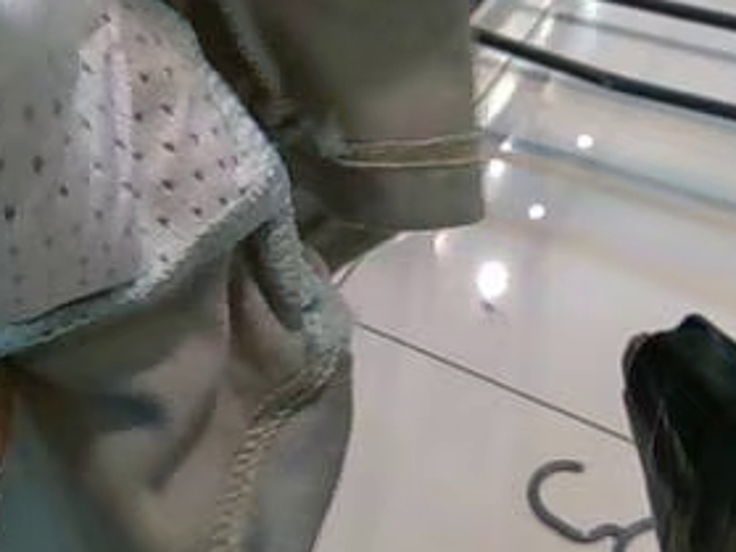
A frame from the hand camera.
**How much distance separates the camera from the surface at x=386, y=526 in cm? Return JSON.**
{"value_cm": 83}

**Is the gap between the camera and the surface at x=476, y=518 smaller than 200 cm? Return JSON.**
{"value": true}

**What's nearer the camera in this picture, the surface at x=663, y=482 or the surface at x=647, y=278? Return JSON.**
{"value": "surface at x=663, y=482"}

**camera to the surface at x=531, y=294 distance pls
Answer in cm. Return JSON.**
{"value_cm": 95}

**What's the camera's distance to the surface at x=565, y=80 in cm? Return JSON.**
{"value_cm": 111}

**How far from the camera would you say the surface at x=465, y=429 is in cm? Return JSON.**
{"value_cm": 88}

